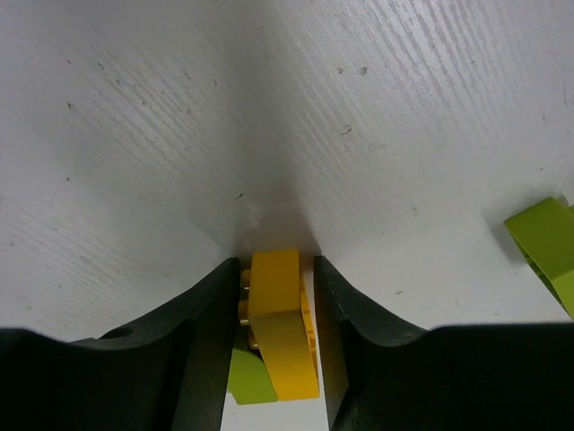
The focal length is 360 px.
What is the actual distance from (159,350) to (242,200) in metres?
0.077

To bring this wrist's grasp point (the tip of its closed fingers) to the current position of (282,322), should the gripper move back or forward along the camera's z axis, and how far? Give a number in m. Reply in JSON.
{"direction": "back", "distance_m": 0.026}

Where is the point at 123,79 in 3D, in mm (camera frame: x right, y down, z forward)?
(-49, -41, 104)

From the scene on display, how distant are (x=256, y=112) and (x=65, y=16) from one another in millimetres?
57

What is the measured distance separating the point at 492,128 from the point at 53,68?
137 mm

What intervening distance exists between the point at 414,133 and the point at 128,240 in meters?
0.115

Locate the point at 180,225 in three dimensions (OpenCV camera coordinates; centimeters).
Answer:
(-4.2, 0.3, 13.8)

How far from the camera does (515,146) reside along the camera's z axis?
0.119m

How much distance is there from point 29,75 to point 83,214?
51mm

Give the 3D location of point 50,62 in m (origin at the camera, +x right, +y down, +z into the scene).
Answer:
(-0.068, -0.045, 0.101)

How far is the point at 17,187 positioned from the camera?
12.6 cm

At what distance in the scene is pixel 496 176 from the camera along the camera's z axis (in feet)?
0.414

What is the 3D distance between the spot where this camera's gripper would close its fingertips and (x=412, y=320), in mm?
79

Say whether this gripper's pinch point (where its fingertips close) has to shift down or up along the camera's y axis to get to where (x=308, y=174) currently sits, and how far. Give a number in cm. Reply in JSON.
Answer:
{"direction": "up", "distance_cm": 3.4}

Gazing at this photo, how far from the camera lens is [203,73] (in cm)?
10.3

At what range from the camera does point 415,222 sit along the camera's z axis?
0.454 ft

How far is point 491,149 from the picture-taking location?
120mm

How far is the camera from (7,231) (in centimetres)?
13.8

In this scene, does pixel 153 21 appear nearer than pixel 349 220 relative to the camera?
Yes

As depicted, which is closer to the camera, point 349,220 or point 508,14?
point 508,14

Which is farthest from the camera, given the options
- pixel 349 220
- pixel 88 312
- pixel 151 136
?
pixel 88 312

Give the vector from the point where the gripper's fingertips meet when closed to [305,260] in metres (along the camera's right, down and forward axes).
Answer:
(0.012, -0.001, 0.001)

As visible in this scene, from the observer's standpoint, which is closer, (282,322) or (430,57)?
(430,57)

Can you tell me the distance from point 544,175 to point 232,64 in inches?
4.52

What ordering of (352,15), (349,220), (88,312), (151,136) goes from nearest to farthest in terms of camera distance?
(352,15) < (151,136) < (349,220) < (88,312)

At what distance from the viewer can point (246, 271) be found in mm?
141

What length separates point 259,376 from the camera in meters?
0.145
